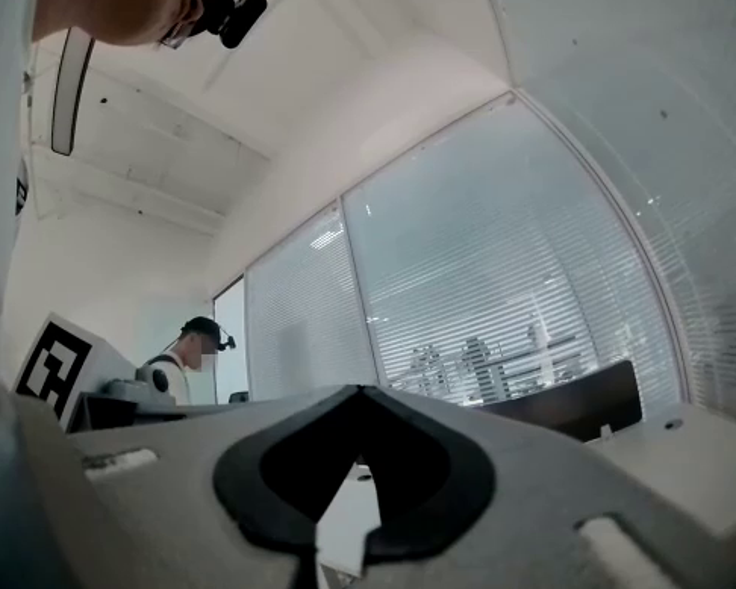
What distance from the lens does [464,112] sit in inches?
36.70

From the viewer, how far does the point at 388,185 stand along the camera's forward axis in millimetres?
1164

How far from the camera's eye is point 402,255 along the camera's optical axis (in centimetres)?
106.9

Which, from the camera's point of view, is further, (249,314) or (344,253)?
(249,314)

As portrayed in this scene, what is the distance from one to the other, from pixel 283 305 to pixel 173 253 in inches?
76.56

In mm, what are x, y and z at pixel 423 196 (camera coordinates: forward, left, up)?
(1037, -273, 477)

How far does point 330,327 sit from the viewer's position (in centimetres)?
126.2

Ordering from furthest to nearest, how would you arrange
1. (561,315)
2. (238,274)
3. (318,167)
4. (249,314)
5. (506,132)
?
1. (238,274)
2. (249,314)
3. (318,167)
4. (506,132)
5. (561,315)

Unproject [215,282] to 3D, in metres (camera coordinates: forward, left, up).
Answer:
(2.301, 1.720, 0.107)

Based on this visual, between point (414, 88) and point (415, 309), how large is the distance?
4.617 feet

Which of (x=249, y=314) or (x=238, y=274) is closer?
(x=249, y=314)

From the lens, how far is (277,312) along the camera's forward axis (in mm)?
1552

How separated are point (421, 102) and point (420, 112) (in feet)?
0.31

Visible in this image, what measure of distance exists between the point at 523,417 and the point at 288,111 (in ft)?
9.09

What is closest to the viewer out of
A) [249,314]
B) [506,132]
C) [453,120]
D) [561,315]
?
[561,315]

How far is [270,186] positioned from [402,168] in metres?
1.43

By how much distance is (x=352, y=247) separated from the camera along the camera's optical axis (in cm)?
125.5

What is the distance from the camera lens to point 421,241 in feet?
3.34

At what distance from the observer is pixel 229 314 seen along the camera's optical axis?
6.842 feet

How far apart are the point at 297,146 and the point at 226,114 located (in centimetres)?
81.3

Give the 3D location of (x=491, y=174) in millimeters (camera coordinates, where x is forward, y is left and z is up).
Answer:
(849, -545, 511)

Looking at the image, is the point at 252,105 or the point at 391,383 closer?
the point at 391,383

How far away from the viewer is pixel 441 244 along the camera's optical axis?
96.1 centimetres
